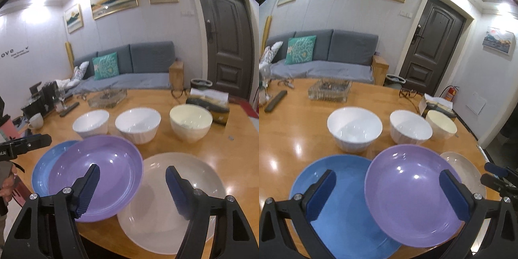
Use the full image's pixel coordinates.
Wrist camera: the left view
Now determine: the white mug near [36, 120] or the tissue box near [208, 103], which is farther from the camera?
I think the white mug.
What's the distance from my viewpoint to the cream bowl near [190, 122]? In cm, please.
33.5 cm or so.
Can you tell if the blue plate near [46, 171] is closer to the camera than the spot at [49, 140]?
no
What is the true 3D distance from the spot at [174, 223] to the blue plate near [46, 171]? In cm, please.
Roughly 34.9 cm in a straight line.
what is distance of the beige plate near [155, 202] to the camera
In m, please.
It's about 0.186 m away.
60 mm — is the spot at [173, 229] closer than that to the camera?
no
